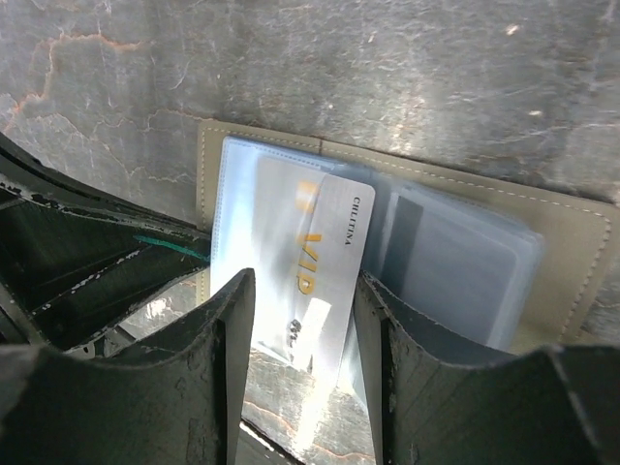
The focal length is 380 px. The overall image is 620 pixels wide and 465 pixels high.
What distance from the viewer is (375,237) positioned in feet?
0.47

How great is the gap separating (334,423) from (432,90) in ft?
0.52

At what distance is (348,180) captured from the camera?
0.437 feet

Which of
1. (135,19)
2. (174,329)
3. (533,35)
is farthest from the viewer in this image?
(135,19)

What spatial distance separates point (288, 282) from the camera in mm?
157

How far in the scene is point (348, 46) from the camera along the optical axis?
13.9 centimetres

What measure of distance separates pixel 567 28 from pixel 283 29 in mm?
96

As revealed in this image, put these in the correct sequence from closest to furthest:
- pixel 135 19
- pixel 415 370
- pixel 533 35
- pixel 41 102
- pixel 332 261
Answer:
1. pixel 415 370
2. pixel 533 35
3. pixel 332 261
4. pixel 135 19
5. pixel 41 102

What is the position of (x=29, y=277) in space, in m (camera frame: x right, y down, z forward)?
(-0.103, 0.016, 0.139)

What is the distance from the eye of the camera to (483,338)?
12.1 cm

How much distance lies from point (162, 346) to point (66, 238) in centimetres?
9.0

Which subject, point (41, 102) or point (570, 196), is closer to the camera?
point (570, 196)

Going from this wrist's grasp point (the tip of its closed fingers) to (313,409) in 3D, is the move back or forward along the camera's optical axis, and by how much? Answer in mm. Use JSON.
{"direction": "forward", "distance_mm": 43}

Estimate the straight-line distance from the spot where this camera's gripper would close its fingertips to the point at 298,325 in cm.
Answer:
2.3

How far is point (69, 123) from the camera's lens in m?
0.24

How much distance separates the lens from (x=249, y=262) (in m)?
0.17

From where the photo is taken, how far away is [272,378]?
202mm

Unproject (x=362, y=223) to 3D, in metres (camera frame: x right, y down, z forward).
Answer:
(0.019, -0.004, 0.133)

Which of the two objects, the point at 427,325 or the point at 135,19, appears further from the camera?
the point at 135,19

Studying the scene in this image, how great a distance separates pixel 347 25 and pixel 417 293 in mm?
100

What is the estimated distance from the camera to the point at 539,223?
0.401 ft

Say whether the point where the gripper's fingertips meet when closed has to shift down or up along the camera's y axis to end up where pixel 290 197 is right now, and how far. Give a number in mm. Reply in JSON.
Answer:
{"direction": "up", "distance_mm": 32}

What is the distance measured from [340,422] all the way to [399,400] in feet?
0.40

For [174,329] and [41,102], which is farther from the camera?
[41,102]

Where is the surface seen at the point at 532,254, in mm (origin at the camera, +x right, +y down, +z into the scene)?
(65, 6, 109)

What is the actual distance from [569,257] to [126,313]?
0.552ft

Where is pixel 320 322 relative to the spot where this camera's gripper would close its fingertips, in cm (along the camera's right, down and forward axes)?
(0.7, 1.8, 0.4)
